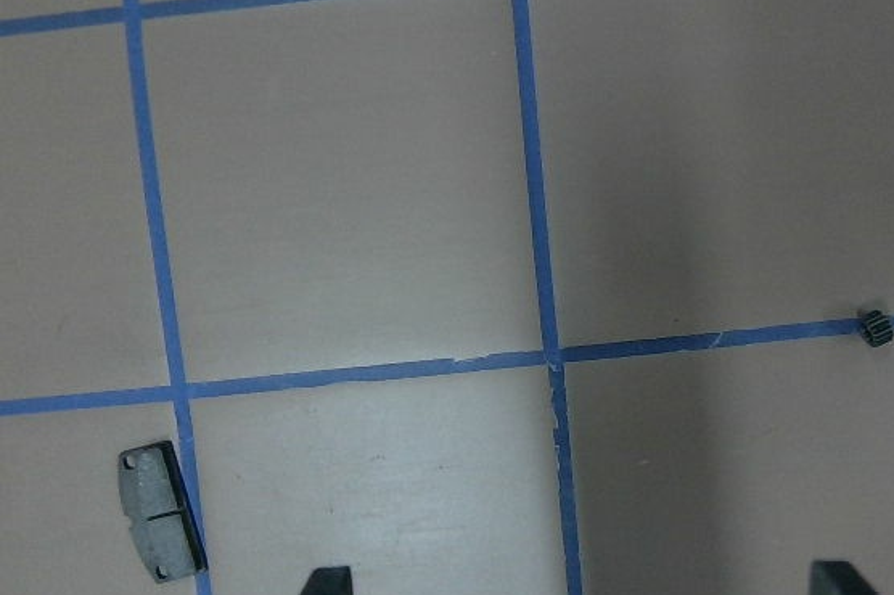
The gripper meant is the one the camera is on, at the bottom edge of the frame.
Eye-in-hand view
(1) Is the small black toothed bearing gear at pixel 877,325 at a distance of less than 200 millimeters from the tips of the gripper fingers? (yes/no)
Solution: no
